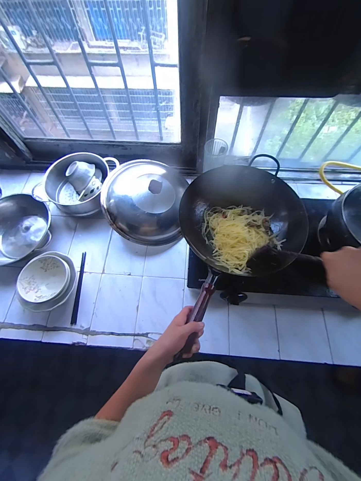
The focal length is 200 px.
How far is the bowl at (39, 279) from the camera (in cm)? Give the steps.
Edge pixels: (17, 279), (69, 279)
True size ≈ 17.1 cm
Size in the image = 69 - 17 = 52 px
Distance = focal length · true size / size in the image = 200 · 17.1 / 52 = 65.8 cm
